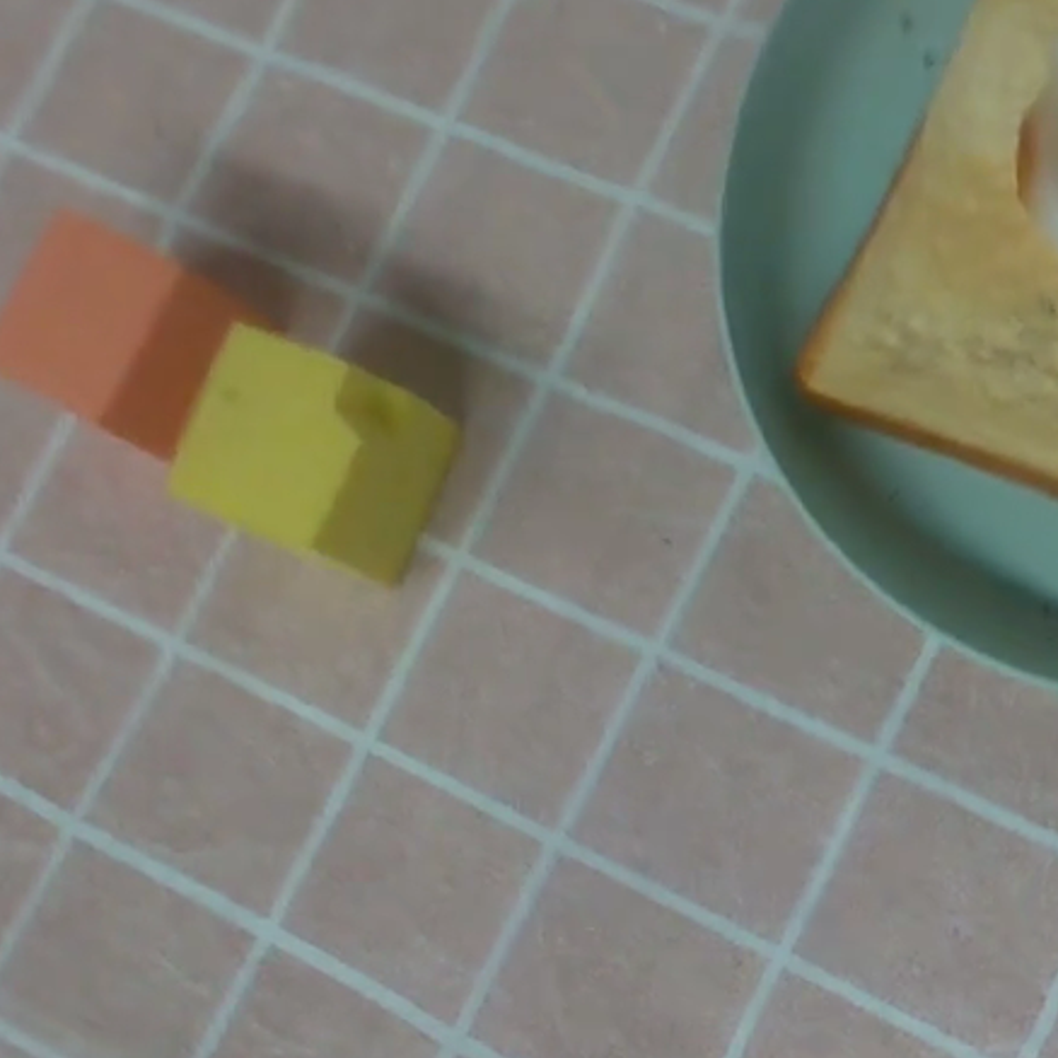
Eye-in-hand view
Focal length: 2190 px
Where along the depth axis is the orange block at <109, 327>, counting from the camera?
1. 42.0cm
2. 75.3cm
1
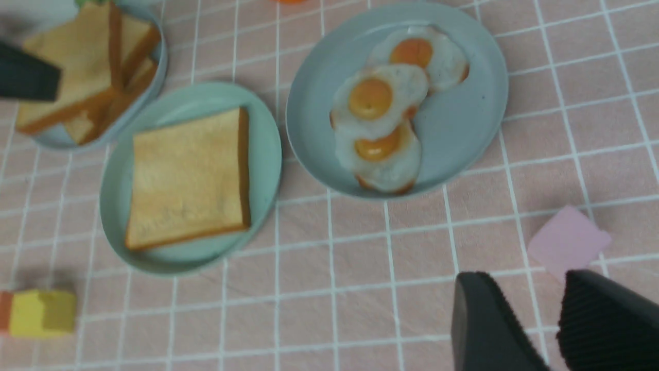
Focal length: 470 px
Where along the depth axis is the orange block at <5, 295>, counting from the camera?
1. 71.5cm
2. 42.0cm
2
